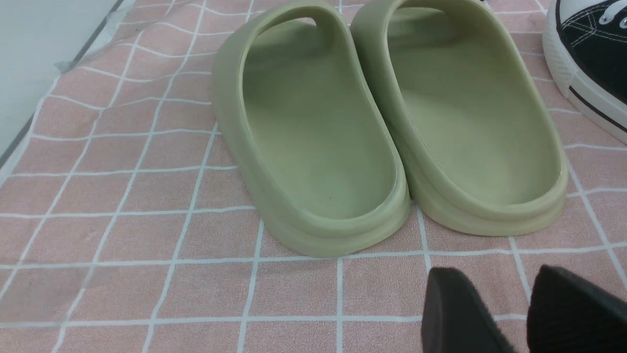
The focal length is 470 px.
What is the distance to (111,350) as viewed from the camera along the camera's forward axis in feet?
0.788

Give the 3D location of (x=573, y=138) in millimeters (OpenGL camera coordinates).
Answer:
(173, 25, -319)

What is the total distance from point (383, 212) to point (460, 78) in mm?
145

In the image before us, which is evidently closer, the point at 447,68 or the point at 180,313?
the point at 180,313

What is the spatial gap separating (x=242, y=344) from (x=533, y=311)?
16.0 centimetres

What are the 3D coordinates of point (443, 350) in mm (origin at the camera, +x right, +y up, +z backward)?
(23, -31, -85)

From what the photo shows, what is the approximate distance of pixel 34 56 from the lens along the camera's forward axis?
20.78 inches

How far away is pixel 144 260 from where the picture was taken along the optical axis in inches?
11.10

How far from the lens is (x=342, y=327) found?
0.778 feet

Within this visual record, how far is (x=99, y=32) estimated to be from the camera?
551 mm

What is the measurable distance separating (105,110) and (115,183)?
9.5cm

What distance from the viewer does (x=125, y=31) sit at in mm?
506

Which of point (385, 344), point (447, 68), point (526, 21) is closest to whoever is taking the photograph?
point (385, 344)

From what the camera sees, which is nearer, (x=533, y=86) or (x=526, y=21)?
(x=533, y=86)

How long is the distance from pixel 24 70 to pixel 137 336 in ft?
1.285

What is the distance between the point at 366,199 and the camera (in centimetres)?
27.2

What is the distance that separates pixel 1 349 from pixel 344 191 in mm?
202

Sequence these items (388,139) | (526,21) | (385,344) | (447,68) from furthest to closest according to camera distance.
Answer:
(526,21), (447,68), (388,139), (385,344)

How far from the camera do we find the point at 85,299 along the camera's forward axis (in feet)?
0.869

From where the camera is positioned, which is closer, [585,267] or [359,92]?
[585,267]

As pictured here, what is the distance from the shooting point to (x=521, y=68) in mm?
310

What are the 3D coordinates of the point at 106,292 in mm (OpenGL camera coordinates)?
(-117, -66, -267)

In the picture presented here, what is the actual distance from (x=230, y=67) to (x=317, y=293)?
16.2cm
